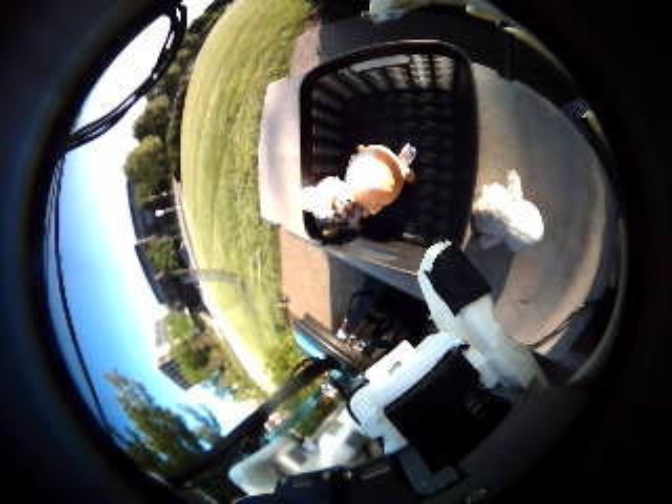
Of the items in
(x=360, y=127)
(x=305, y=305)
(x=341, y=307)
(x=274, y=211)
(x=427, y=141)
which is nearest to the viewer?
(x=427, y=141)

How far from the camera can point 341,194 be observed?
28.2 centimetres

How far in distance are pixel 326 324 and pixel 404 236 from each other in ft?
5.283

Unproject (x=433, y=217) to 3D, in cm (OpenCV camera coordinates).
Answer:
(20.6, -6.4, 29.4)

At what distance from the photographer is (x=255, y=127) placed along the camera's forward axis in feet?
4.186

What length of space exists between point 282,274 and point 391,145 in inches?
70.42

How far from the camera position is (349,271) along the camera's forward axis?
1.209 metres

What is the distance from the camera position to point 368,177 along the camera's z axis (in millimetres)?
263

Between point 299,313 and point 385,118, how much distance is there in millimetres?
2096

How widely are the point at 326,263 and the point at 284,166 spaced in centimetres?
92.4

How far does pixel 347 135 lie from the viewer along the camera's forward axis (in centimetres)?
34.0

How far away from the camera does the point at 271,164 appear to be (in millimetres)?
543

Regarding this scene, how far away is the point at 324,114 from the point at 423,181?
0.256 metres

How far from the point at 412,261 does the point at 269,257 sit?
1.837 m

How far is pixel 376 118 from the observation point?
285 mm

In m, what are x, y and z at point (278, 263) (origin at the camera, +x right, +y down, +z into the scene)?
(-0.654, 0.177, 1.799)

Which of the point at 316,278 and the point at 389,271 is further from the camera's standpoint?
the point at 316,278

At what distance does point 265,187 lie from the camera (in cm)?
61.2

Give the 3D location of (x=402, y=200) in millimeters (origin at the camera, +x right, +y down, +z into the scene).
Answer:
(148, -105, 325)

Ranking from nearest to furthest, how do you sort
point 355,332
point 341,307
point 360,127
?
point 360,127 < point 355,332 < point 341,307

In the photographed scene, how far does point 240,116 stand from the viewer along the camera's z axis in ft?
4.532

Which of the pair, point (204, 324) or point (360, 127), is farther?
point (204, 324)

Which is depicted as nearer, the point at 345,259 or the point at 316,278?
the point at 345,259
